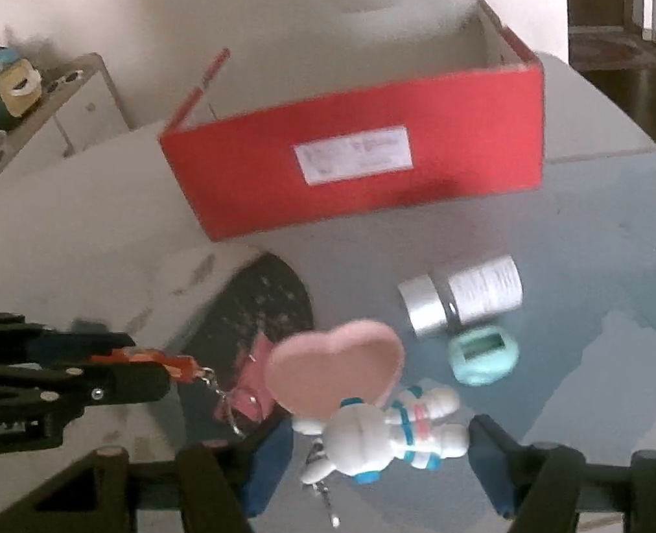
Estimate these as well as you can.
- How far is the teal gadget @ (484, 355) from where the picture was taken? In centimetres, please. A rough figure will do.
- It's 23 centimetres away.
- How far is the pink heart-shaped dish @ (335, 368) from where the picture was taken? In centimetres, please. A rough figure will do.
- It's 24 centimetres away.
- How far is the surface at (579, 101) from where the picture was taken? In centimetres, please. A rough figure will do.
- It's 42 centimetres away.
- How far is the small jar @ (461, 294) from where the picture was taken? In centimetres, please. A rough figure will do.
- It's 24 centimetres away.
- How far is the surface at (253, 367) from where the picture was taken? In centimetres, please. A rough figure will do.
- It's 27 centimetres away.
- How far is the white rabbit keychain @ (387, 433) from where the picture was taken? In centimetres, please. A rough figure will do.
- It's 14 centimetres away.
